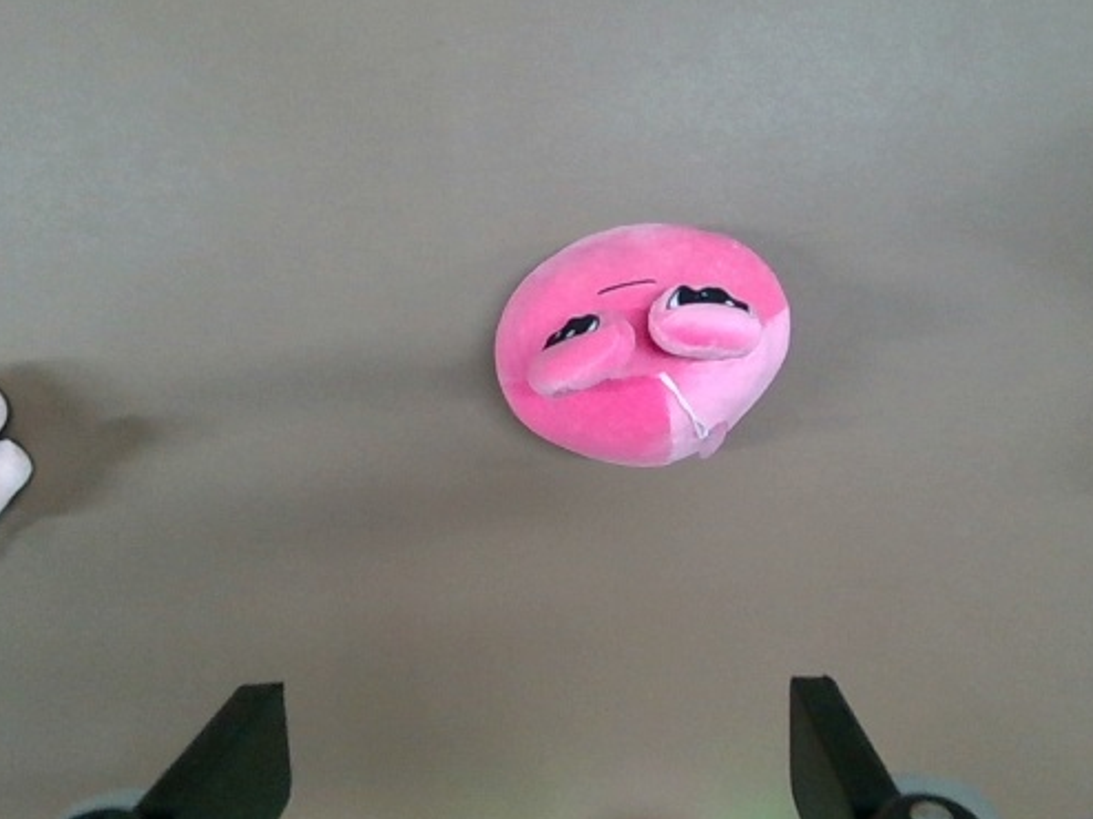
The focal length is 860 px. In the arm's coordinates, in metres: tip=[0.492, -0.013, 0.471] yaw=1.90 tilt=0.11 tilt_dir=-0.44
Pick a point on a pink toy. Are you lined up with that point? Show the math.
Pink toy: at (642, 337)
Going straight down, the gripper lands at: (615, 377)
Gap right in the image ~ 0.015 m
Gap up in the image ~ 0.023 m
Image right, in the arm's axes = (cos(yaw), sin(yaw)) = (cos(1.90), sin(1.90)) = (-0.323, 0.946)
Image up, in the arm's axes = (-sin(yaw), cos(yaw)) = (-0.946, -0.323)
Move = gap right * image right + gap up * image up = 0.015 * (-0.323, 0.946) + 0.023 * (-0.946, -0.323) = (-0.027, 0.007) m
New position = tip + move = (0.492, -0.013) + (-0.027, 0.007) = (0.465, -0.006) m
Distance to move = sqrt((-0.027)**2 + 0.007**2) = 0.028 m
Lined up (within 0.02 m)? 0.028 >= 0.02, so no
